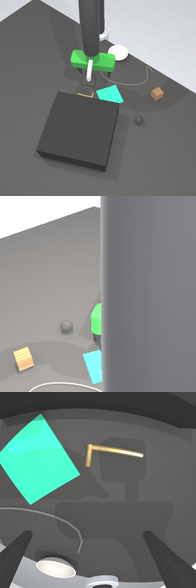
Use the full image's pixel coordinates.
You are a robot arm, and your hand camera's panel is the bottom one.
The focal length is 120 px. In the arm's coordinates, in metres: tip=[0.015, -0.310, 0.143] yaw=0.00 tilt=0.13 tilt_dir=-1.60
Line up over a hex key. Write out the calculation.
Hex key: at (108, 450)
Spot straight below the gripper: (88, 500)
Gap right in the picture ~ 0.020 m
Gap up in the picture ~ 0.061 m
Picture right, in the arm's axes = (cos(yaw), sin(yaw)) = (cos(0.00), sin(0.00)) = (1.000, 0.000)
Picture up, in the arm's axes = (-sin(yaw), cos(yaw)) = (0.000, 1.000)
Move = gap right * picture right + gap up * picture up = 0.020 * (1.000, 0.000) + 0.061 * (0.000, 1.000) = (0.020, 0.061) m
Goal = tip + move = (0.015, -0.310) + (0.020, 0.061) = (0.035, -0.249) m
Length of the move = sqrt(0.020**2 + 0.061**2) = 0.064 m
Lined up to begin with (within 0.02 m)? 0.064 >= 0.02, so no
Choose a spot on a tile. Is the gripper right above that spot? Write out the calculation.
Tile: at (37, 461)
Spot straight below the gripper: (88, 500)
Gap right in the picture ~ -0.056 m
Gap up in the picture ~ 0.050 m
Picture right, in the arm's axes = (cos(yaw), sin(yaw)) = (cos(0.00), sin(0.00)) = (1.000, 0.000)
Picture up, in the arm's axes = (-sin(yaw), cos(yaw)) = (0.000, 1.000)
Move = gap right * picture right + gap up * picture up = -0.056 * (1.000, 0.000) + 0.050 * (0.000, 1.000) = (-0.056, 0.050) m
Goal = tip + move = (0.015, -0.310) + (-0.056, 0.050) = (-0.041, -0.260) m
Length of the move = sqrt((-0.056)**2 + 0.050**2) = 0.075 m
Lined up (within 0.02 m)? 0.075 >= 0.02, so no
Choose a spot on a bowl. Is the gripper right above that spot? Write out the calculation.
Bowl: at (56, 567)
Spot straight below the gripper: (88, 500)
Gap right in the picture ~ -0.069 m
Gap up in the picture ~ -0.173 m
Picture right, in the arm's axes = (cos(yaw), sin(yaw)) = (cos(0.00), sin(0.00)) = (1.000, 0.000)
Picture up, in the arm's axes = (-sin(yaw), cos(yaw)) = (0.000, 1.000)
Move = gap right * picture right + gap up * picture up = -0.069 * (1.000, 0.000) + (-0.173) * (0.000, 1.000) = (-0.069, -0.173) m
Goal = tip + move = (0.015, -0.310) + (-0.069, -0.173) = (-0.054, -0.483) m
Length of the move = sqrt((-0.069)**2 + (-0.173)**2) = 0.186 m
Lined up (within 0.02 m)? 0.186 >= 0.02, so no
